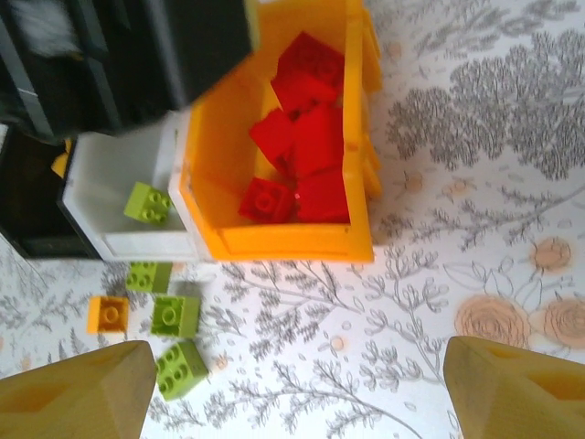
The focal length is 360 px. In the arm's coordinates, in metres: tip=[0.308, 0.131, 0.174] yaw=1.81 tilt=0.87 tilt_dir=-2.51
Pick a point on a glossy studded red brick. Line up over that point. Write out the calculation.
Glossy studded red brick: pixel (269, 201)
Where the gripper would land: (400, 347)
Gap right in the image ~ -0.081 m
Gap up in the image ~ 0.107 m
Image right, in the arm's axes = (cos(yaw), sin(yaw)) = (cos(1.81), sin(1.81)) = (-0.237, 0.972)
Image up, in the arm's axes = (-sin(yaw), cos(yaw)) = (-0.972, -0.237)
Move = gap right * image right + gap up * image up = -0.081 * (-0.237, 0.972) + 0.107 * (-0.972, -0.237) = (-0.085, -0.104) m
Target = tip + move = (0.308, 0.131) + (-0.085, -0.104) = (0.223, 0.027) m
Distance to move = sqrt((-0.085)**2 + (-0.104)**2) = 0.134 m
Lined up already (within 0.02 m)? 0.134 >= 0.02, so no
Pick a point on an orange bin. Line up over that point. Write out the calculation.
Orange bin: pixel (222, 160)
Where the gripper would land: (400, 347)
Gap right in the image ~ -0.105 m
Gap up in the image ~ 0.134 m
Image right, in the arm's axes = (cos(yaw), sin(yaw)) = (cos(1.81), sin(1.81)) = (-0.237, 0.972)
Image up, in the arm's axes = (-sin(yaw), cos(yaw)) = (-0.972, -0.237)
Move = gap right * image right + gap up * image up = -0.105 * (-0.237, 0.972) + 0.134 * (-0.972, -0.237) = (-0.105, -0.134) m
Target = tip + move = (0.308, 0.131) + (-0.105, -0.134) = (0.203, -0.003) m
Distance to move = sqrt((-0.105)**2 + (-0.134)**2) = 0.170 m
Lined up already (within 0.02 m)? 0.170 >= 0.02, so no
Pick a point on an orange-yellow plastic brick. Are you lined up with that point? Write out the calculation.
Orange-yellow plastic brick: pixel (108, 311)
Where the gripper would land: (400, 347)
Gap right in the image ~ -0.247 m
Gap up in the image ~ 0.034 m
Image right, in the arm's axes = (cos(yaw), sin(yaw)) = (cos(1.81), sin(1.81)) = (-0.237, 0.972)
Image up, in the arm's axes = (-sin(yaw), cos(yaw)) = (-0.972, -0.237)
Move = gap right * image right + gap up * image up = -0.247 * (-0.237, 0.972) + 0.034 * (-0.972, -0.237) = (0.025, -0.248) m
Target = tip + move = (0.308, 0.131) + (0.025, -0.248) = (0.333, -0.117) m
Distance to move = sqrt(0.025**2 + (-0.248)**2) = 0.249 m
Lined up (within 0.02 m)? 0.249 >= 0.02, so no
